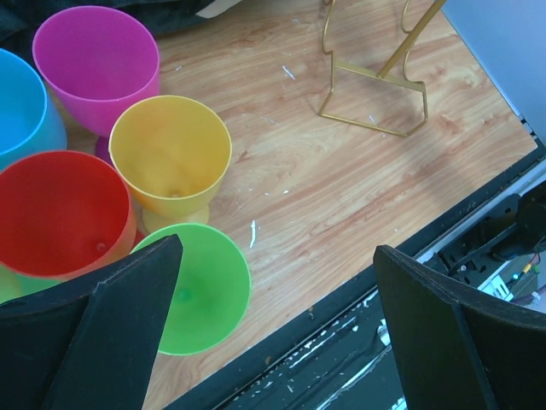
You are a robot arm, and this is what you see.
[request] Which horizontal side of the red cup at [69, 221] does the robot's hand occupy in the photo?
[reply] right
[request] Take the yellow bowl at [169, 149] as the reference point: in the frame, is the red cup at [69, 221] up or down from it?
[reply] down
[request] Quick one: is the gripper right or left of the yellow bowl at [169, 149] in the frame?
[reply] right
